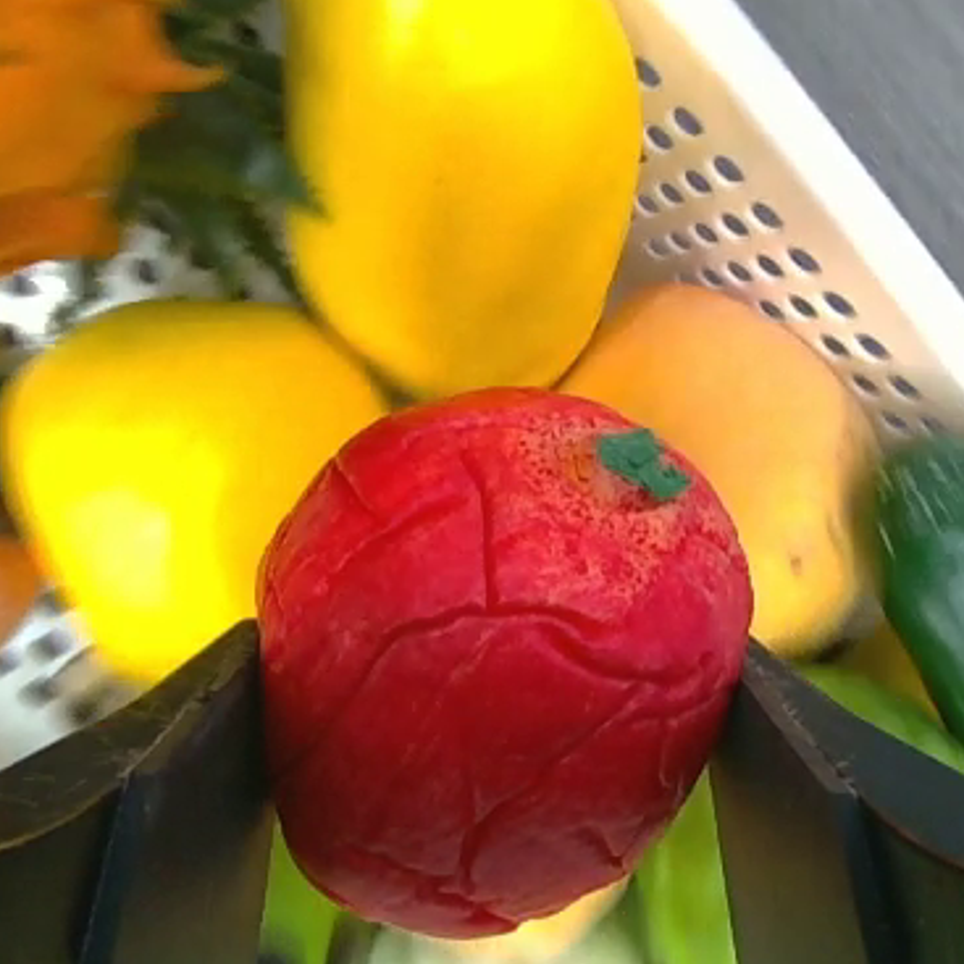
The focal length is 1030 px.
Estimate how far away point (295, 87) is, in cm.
16.0
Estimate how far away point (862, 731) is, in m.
0.102
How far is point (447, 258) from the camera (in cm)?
17.2
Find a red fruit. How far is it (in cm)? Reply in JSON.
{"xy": [503, 631], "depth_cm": 10.9}
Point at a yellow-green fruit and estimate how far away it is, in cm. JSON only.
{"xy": [460, 87], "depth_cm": 15.1}
